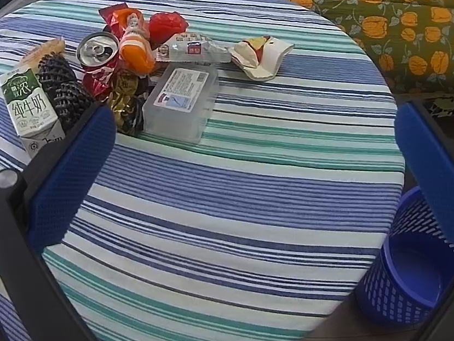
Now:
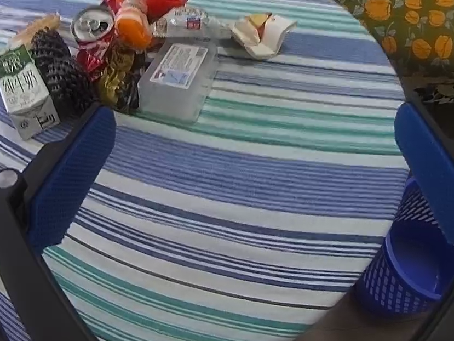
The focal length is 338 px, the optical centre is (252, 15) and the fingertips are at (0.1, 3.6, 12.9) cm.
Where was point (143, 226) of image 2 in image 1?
[149, 241]
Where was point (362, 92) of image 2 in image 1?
[359, 111]
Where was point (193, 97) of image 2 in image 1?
[195, 120]
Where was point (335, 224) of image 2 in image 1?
[333, 237]
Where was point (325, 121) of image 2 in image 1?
[323, 140]
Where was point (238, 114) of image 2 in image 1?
[238, 134]
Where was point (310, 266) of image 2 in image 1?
[309, 276]
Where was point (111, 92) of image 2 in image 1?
[117, 115]
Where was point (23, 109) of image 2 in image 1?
[32, 132]
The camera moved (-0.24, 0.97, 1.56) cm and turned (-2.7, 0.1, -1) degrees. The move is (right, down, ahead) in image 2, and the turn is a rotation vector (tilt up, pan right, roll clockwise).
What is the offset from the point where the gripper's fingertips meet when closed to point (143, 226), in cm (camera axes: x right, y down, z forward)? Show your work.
In image 1: (149, 241)
Lens distortion: too large to triangulate
Depth by eye: about 20.6 cm
Right of the camera: about -8.1 cm
Down from the camera: about 15.6 cm
Offset = (right, down, depth) - fingertips = (-8.1, 15.6, 20.6) - (0.1, 3.6, 12.9) = (-8.2, 12.0, 7.7) cm
Between the fingers? no
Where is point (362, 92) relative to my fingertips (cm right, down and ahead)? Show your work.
In image 1: (359, 111)
Lens distortion: too large to triangulate
Depth by eye: about 35.0 cm
Right of the camera: about 12.1 cm
Down from the camera: about 8.5 cm
Offset = (right, down, depth) - fingertips = (12.1, 8.5, 35.0) - (0.1, 3.6, 12.9) = (12.0, 4.9, 22.1) cm
Between the fingers? no
